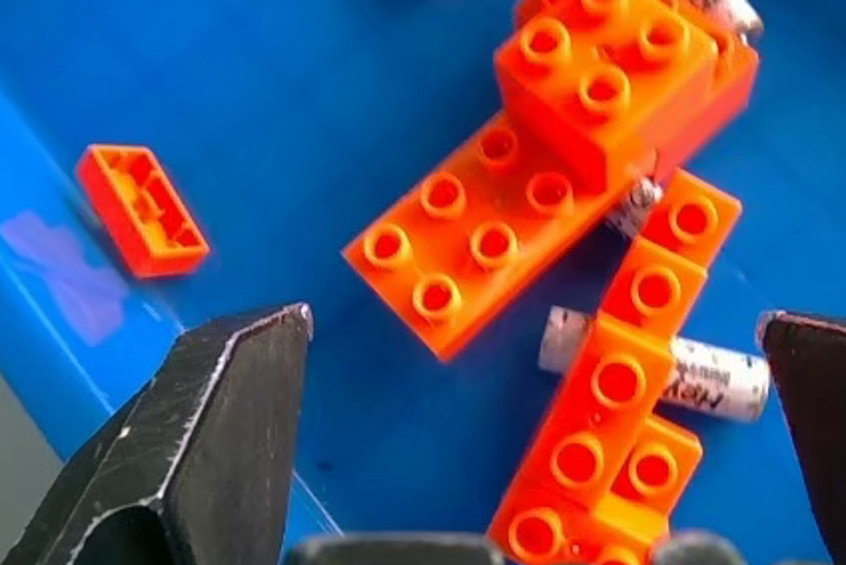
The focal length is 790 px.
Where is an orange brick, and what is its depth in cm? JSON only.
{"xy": [455, 250], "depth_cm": 14.8}
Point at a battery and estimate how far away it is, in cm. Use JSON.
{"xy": [725, 384], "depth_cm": 15.1}
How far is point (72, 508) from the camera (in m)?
0.06
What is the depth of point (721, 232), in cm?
14.6
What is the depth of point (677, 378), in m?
0.15
